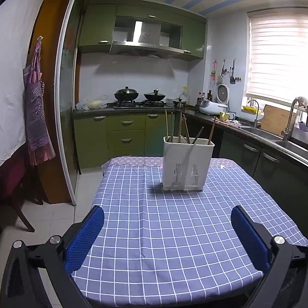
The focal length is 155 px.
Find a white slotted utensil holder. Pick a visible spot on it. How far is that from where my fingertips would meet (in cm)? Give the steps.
Where the fingertips would meet: pixel (166, 204), depth ≈ 13.1 cm
White slotted utensil holder: pixel (187, 166), depth ≈ 45.2 cm
Forward = object depth − fingertip depth = 45.2 − 13.1 = 32.1 cm
Right of the fingertips ≈ 6.1 cm
Down from the fingertips ≈ -2.9 cm
Total distance = √(forward² + right² + down²) = √(32.1² + 6.1² + (-2.9)²) = 32.8 cm
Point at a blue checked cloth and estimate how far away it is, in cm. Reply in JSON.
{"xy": [178, 234], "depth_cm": 33.3}
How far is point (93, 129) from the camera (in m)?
1.625
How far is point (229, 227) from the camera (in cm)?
35.5
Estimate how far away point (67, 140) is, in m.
1.293
